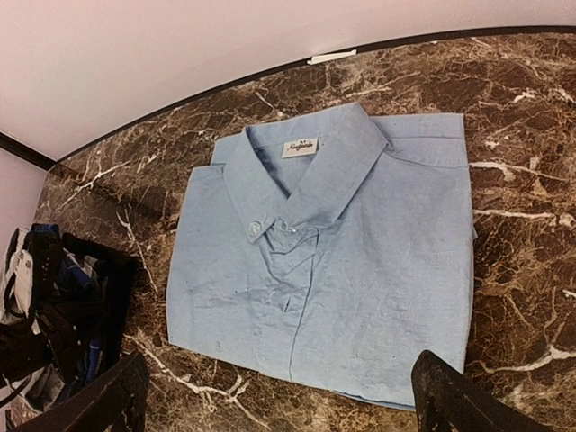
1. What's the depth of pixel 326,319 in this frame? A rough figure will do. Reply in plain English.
It's about 0.21m away.
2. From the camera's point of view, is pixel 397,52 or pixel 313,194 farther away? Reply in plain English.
I think pixel 397,52.
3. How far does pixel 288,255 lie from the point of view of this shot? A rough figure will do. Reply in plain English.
Its depth is about 0.25m.
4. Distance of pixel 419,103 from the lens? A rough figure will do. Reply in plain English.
Looks like 0.26m.
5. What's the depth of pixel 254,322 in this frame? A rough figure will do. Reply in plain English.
About 0.24m.
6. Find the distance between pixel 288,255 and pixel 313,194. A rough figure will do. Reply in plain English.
It's about 0.05m.
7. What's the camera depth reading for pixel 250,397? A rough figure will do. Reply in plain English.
About 0.24m.
